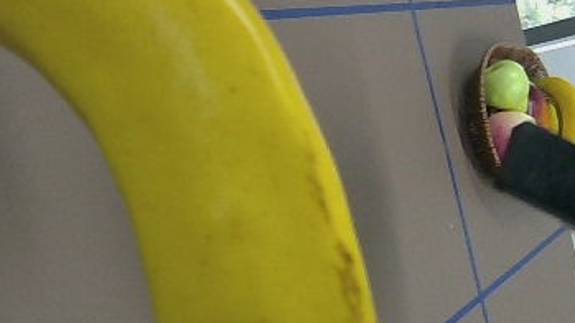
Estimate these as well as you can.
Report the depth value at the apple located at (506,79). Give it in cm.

105.8

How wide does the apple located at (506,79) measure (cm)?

6.3

